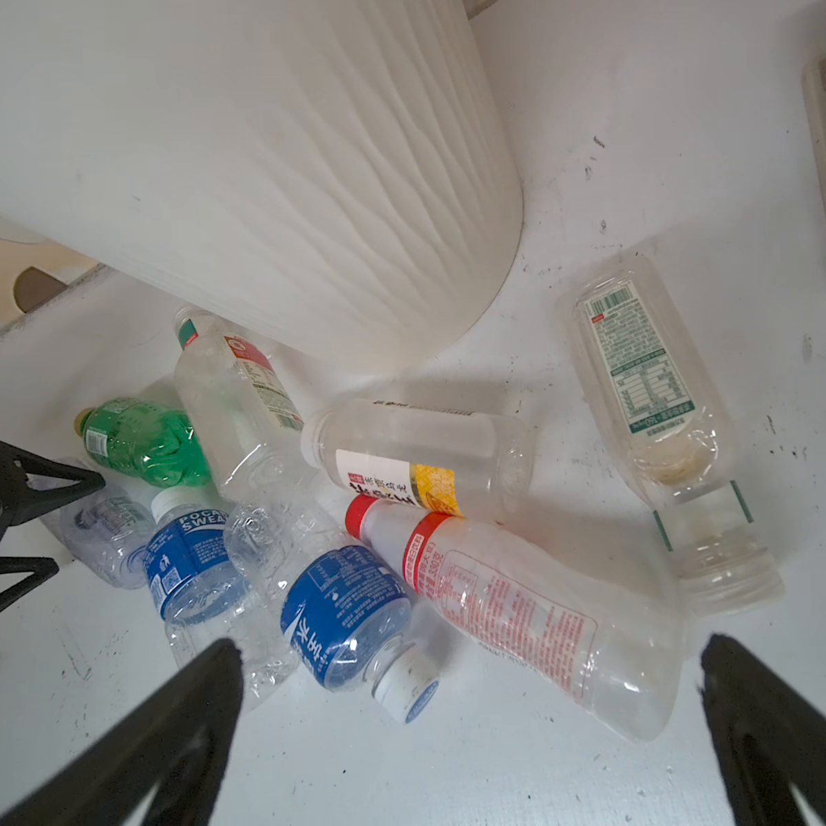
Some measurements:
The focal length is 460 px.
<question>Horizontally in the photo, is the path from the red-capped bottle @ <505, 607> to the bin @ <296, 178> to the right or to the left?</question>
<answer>Left.</answer>
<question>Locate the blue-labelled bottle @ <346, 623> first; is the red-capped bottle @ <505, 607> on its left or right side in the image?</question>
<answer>Right.</answer>
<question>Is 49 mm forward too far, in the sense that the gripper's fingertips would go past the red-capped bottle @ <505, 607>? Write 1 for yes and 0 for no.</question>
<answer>0</answer>
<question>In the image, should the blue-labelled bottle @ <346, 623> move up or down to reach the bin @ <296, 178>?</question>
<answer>Up.</answer>
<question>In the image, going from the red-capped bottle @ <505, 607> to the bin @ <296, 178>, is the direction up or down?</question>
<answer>Up.</answer>
